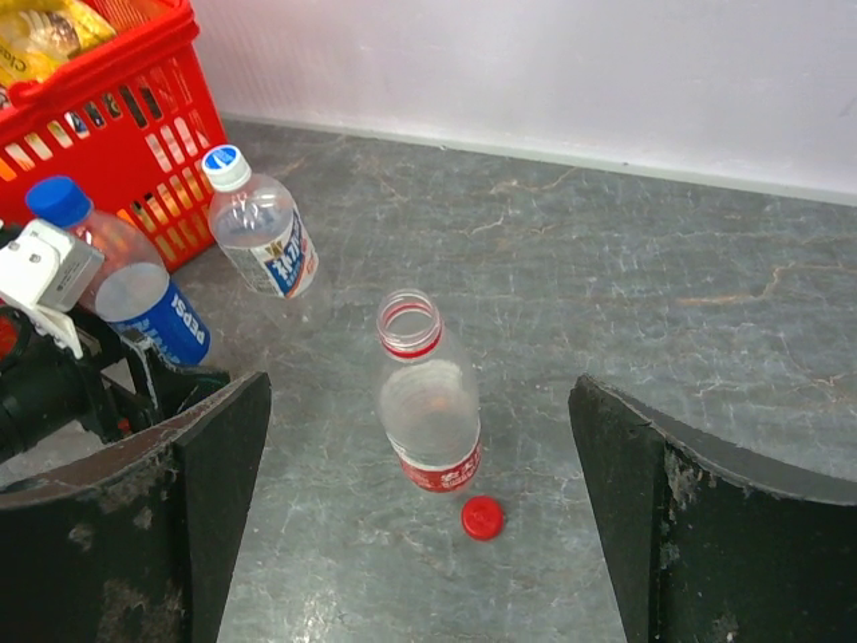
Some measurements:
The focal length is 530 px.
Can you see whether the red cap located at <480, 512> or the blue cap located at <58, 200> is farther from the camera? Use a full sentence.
In terms of distance to the camera, between the red cap located at <480, 512> and the blue cap located at <58, 200> the larger belongs to the red cap.

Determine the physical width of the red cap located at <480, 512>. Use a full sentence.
For the red cap located at <480, 512>, the width is 3.0 centimeters.

